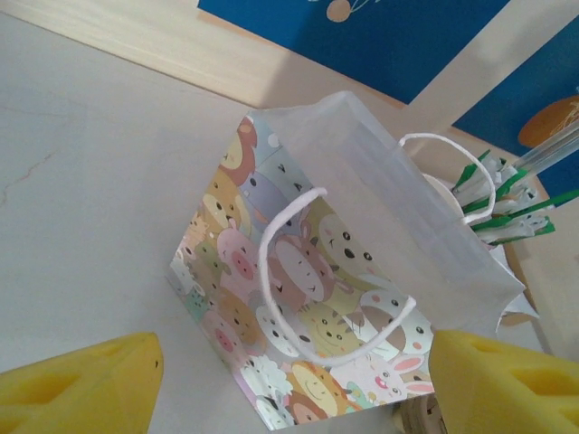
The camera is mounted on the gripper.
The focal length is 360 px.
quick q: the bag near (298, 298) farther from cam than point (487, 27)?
no
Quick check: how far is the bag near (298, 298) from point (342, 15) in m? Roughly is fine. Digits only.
0.46
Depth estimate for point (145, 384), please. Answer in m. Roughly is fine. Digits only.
0.09
